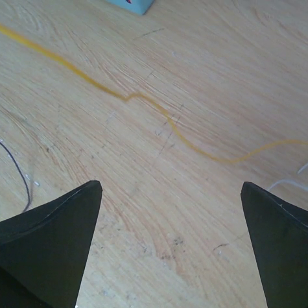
(1) What is the distance that the fingertips are from the long stretch at x=131, y=96? Tell me briefly.
Solution: Around 19.1 centimetres to the long stretch at x=131, y=96.
